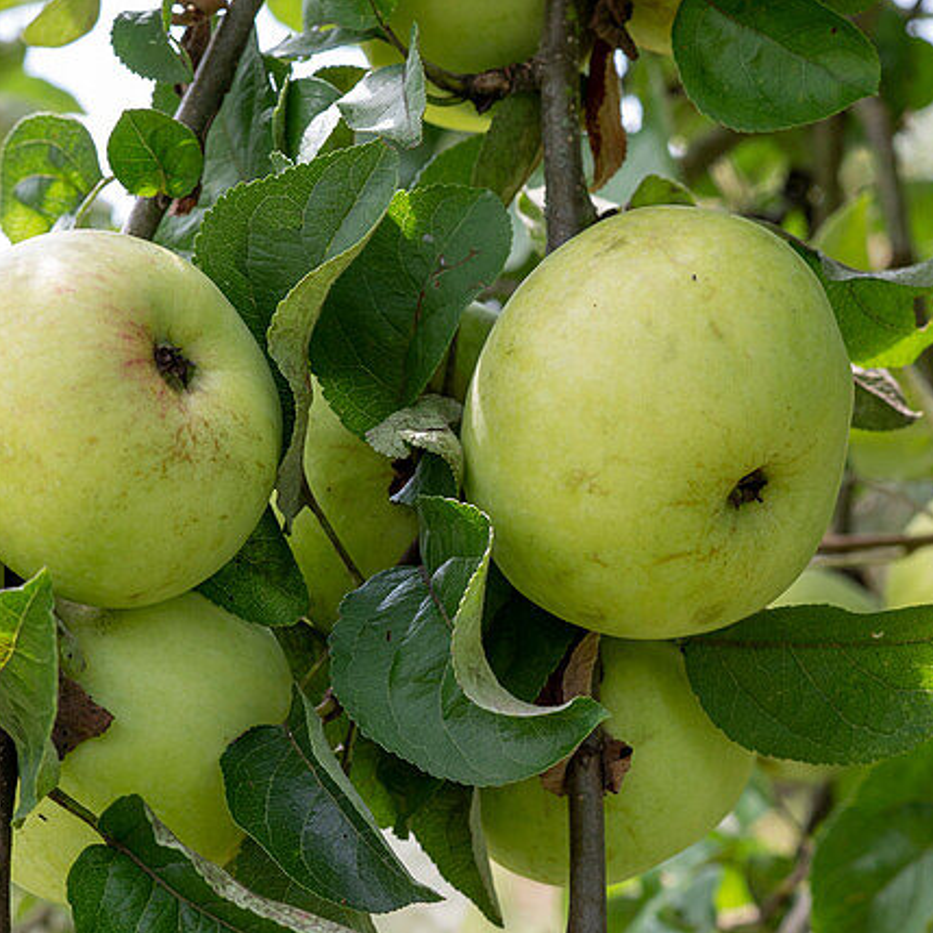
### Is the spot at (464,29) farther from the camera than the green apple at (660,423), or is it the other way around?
The spot at (464,29)

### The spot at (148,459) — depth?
Approx. 19.2 inches

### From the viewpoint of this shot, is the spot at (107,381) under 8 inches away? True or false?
False

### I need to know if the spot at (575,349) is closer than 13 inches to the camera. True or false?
False

